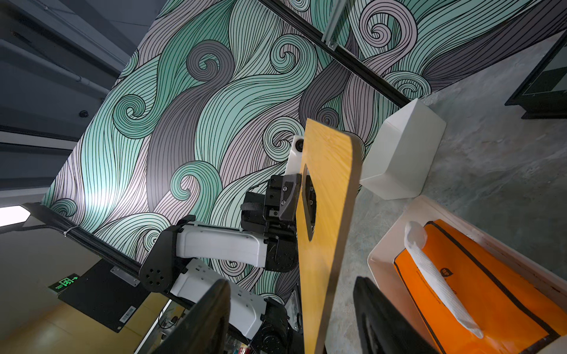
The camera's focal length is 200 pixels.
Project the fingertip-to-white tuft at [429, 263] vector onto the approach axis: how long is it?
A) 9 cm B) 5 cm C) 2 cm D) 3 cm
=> A
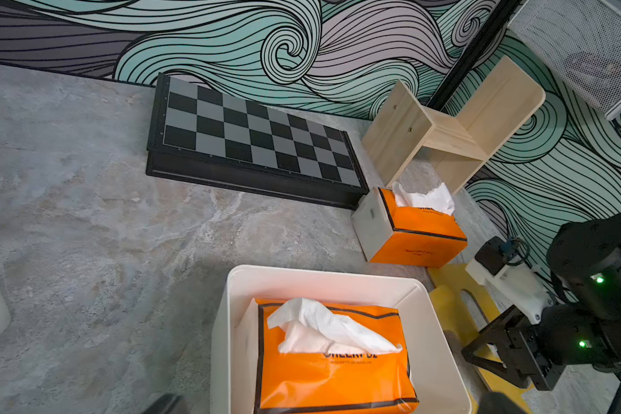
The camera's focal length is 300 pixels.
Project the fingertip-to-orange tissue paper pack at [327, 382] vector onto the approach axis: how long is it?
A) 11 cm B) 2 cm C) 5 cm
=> A
